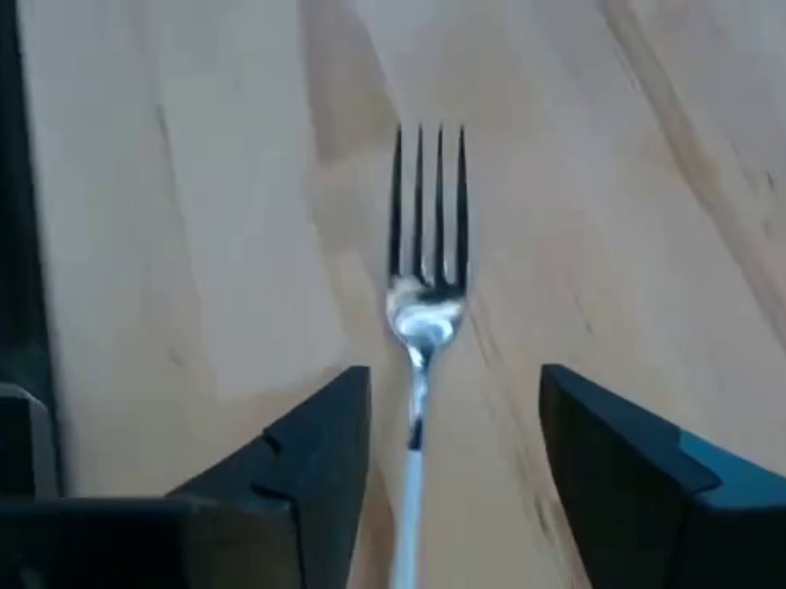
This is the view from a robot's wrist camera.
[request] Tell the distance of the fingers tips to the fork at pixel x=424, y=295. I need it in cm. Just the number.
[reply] 5.9
